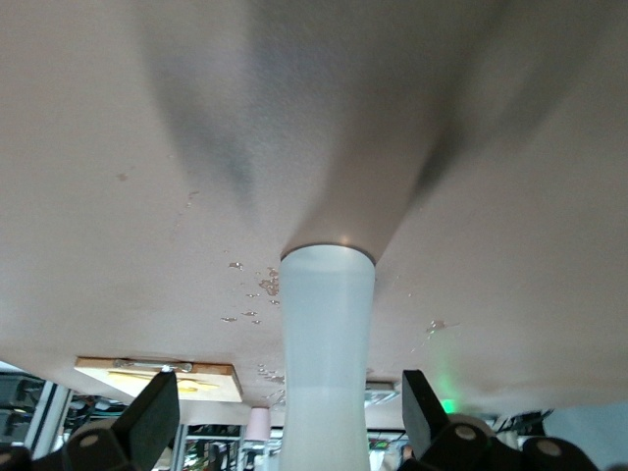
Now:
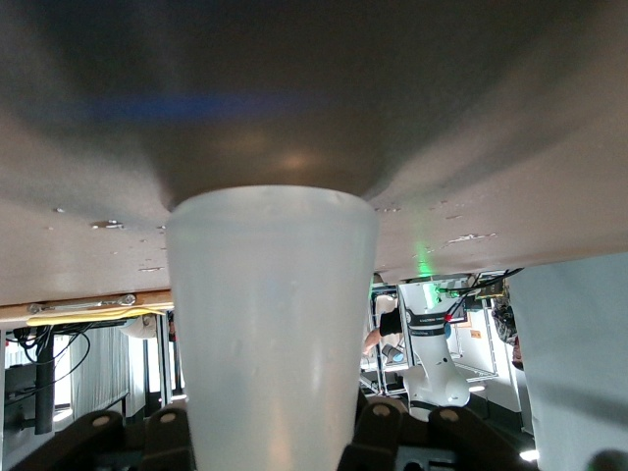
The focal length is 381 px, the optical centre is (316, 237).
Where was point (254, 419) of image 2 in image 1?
[292, 343]
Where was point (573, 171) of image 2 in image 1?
[454, 262]
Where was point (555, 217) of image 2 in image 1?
[489, 309]
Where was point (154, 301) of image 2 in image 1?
[206, 372]
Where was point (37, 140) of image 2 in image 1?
[245, 219]
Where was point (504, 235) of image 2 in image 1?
[469, 329]
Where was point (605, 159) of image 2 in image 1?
[463, 256]
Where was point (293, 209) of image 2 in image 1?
[320, 259]
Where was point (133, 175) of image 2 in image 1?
[263, 237]
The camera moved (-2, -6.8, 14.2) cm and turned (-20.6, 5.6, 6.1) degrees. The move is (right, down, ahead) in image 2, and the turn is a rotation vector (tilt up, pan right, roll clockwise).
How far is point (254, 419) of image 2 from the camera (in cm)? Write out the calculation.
Match in image 1: (292, 343)
Lens distortion: small
With the camera's turn undone = (292, 343) rotated by (20.6, -5.6, -6.1) degrees = (259, 208)
Disparity in y = 208 - 419 = -211 px
Pixels from centre = 208 - 237 = -29 px
Depth = (focal length * move down - pixels from centre * move ahead) / disparity = (381 * (-6.8) - (-29) * 14.2) / (-211) = (-2590.8 - (-411.8)) / (-211) = -2179 / (-211) = 10.3 cm
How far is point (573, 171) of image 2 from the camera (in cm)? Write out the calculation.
Match in image 1: (454, 262)
Lens distortion: small
With the camera's turn undone = (454, 262) rotated by (20.6, -5.6, -6.1) degrees = (413, 110)
Disparity in x = 413 - 573 = -160 px
Pixels from centre = 413 - 316 = 97 px
Depth = (focal length * move right - pixels from centre * move ahead) / disparity = (381 * (-2) - 97 * 14.2) / (-160) = (-762 - 1377.4) / (-160) = -2139.4 / (-160) = 13.4 cm
